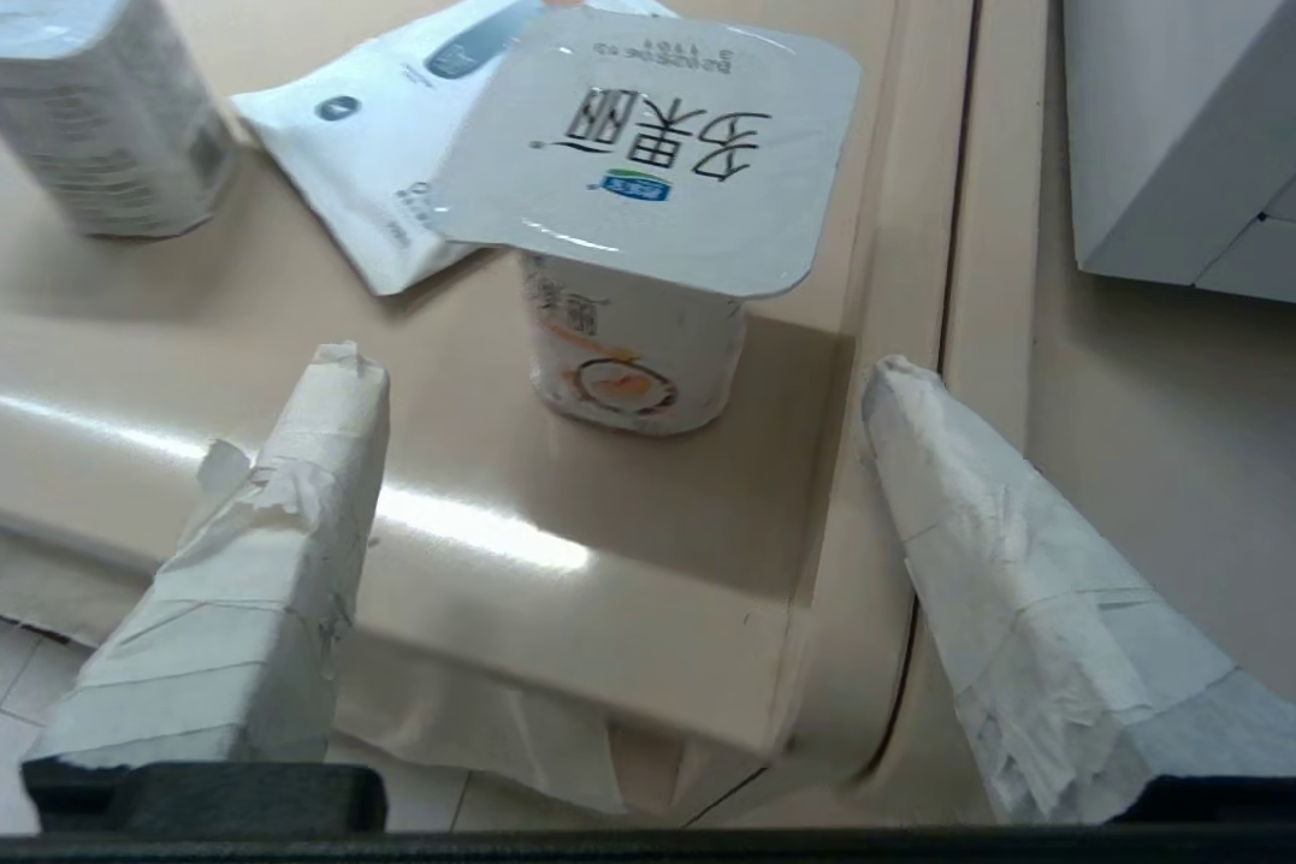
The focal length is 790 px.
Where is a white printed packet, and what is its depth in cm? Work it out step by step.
Pixel: (643, 164)
Opposite edges: (445, 162), (812, 258)
Apparent span = √((812 - 445)² + (258 - 162)²) = 379 px
Physical span ≈ 6.1 cm
Depth = focal length × physical span / apparent span = 790 × 6.1 / 379 = 12.7 cm
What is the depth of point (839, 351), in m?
0.168
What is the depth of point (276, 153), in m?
0.220
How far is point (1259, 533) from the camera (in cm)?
14.8
